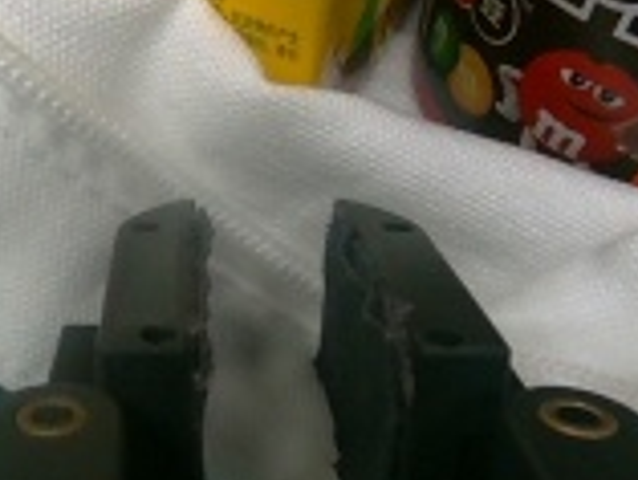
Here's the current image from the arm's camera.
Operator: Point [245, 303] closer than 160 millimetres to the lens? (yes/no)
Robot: yes
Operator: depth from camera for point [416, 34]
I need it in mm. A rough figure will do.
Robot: 143
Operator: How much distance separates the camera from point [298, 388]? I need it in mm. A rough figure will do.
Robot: 97
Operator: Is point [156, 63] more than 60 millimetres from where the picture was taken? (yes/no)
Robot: yes
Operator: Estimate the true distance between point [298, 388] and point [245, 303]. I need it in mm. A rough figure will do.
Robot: 11
